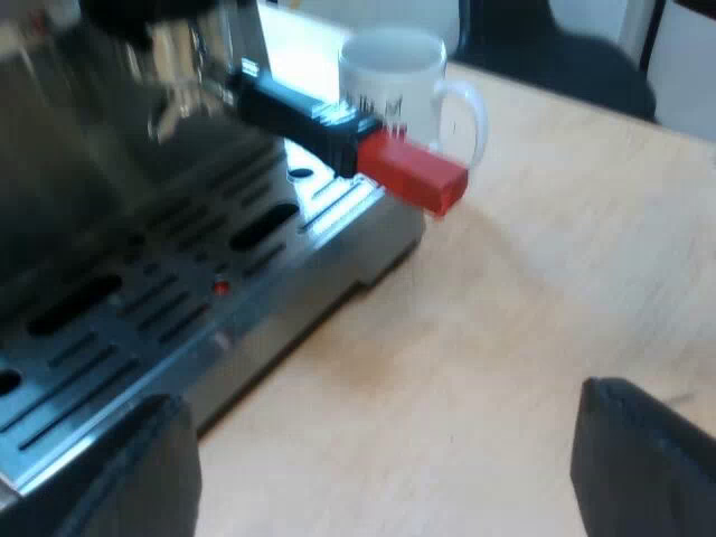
Input: which is nearer, the white mug near 392,84 or the metal holder near 179,67
Output: Checking the white mug near 392,84 against the metal holder near 179,67, the one with less depth is the metal holder.
Input: At what distance from the camera does the spot at 374,215 appear? Give it in mm. No need to be exact.
Output: The spot at 374,215 appears at a camera distance of 432 millimeters.
Input: Say the depth of the spot at 394,128. Give it in mm. No need to be exact.
Output: The image puts the spot at 394,128 at a depth of 505 millimeters.
Input: Can you tell if the spot at 110,444 is closer to the camera than the spot at 411,99?
Output: yes
Input: Quick one: depth of the spot at 26,477? Give it in mm. No need to be exact.
Output: From the viewpoint of this photo, the spot at 26,477 is 290 millimeters away.
Input: Has the spot at 364,431 got more than 300 millimeters of space between it and the camera?
Output: yes
Input: Please report the distance between the lens and the spot at 6,191. Give it in mm. No need to be exact.
Output: Seen from the camera, the spot at 6,191 lies at a depth of 354 millimeters.
Input: how far is the metal holder near 179,67 from the spot at 374,215 in real life
Give it in mm. No need to be exact.
Output: The 3D distance between the spot at 374,215 and the metal holder near 179,67 comes to 151 millimeters.
